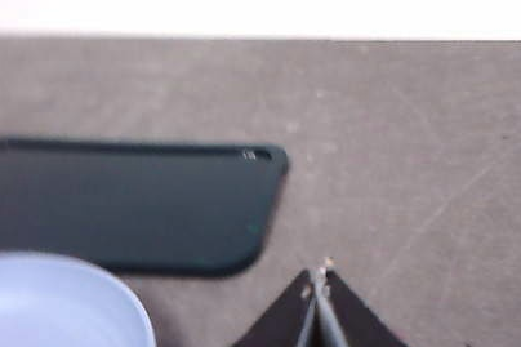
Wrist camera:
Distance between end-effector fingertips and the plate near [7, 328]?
10.5 in
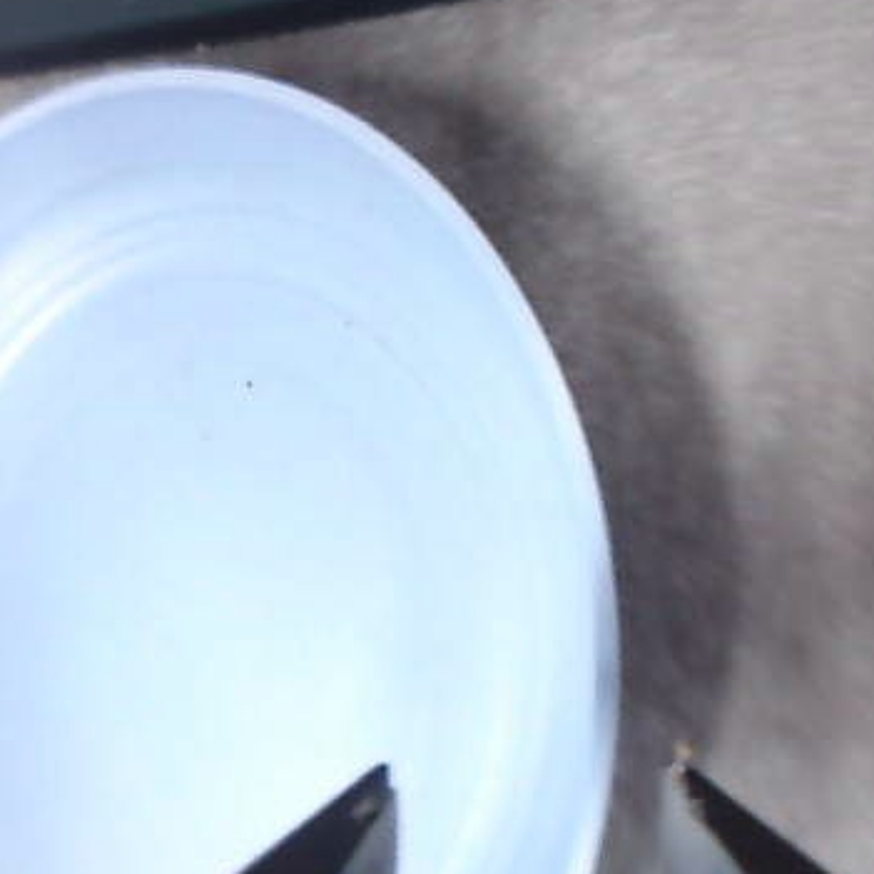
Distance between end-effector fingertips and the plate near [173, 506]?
5.0 in
